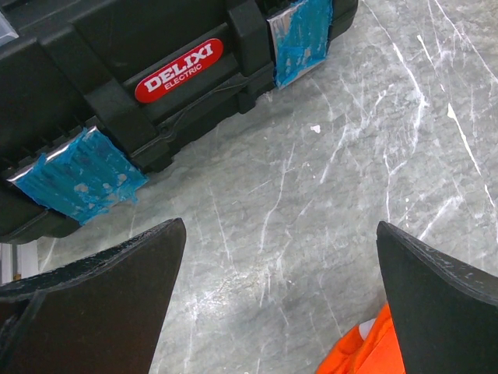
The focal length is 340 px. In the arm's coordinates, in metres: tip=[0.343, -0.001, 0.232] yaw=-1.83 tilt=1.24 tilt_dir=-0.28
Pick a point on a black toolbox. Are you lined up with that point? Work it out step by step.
Black toolbox: at (50, 86)
Where the gripper would land, going straight down: (275, 277)
Gap right in the picture ~ -0.140 m
Gap up in the picture ~ 0.091 m
Picture right, in the arm's axes = (cos(yaw), sin(yaw)) = (cos(-1.83), sin(-1.83)) = (-0.256, -0.967)
Picture up, in the arm's axes = (-sin(yaw), cos(yaw)) = (0.967, -0.256)
Move = gap right * picture right + gap up * picture up = -0.140 * (-0.256, -0.967) + 0.091 * (0.967, -0.256) = (0.124, 0.112) m
Goal = tip + move = (0.343, -0.001) + (0.124, 0.112) = (0.467, 0.111) m
Distance to move = sqrt(0.124**2 + 0.112**2) = 0.167 m
Lined up (within 0.02 m)? 0.167 >= 0.02, so no
